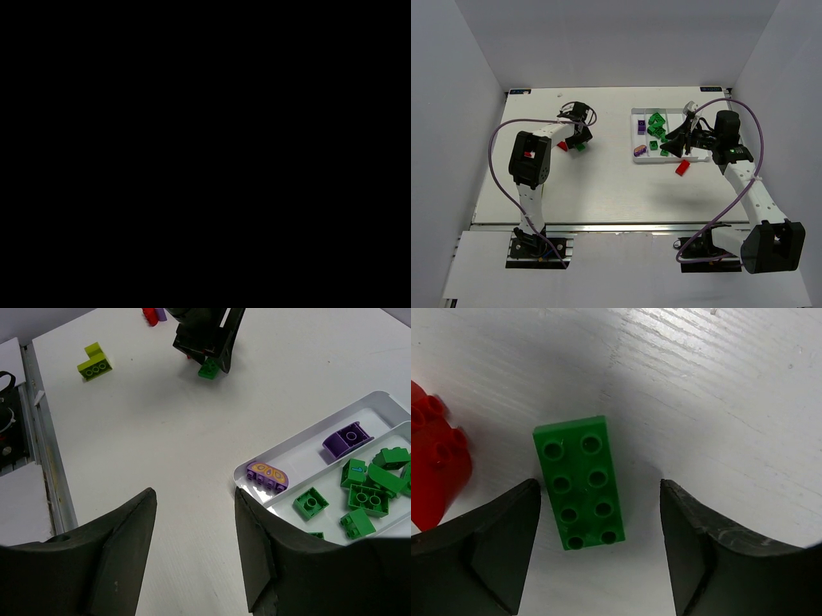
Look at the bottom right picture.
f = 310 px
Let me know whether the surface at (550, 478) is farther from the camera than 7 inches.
No

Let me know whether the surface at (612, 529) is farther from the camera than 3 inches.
Yes

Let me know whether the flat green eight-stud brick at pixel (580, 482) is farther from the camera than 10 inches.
No

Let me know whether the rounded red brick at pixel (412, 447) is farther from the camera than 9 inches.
No

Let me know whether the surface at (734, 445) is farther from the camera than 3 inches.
Yes

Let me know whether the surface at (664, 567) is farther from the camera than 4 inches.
Yes

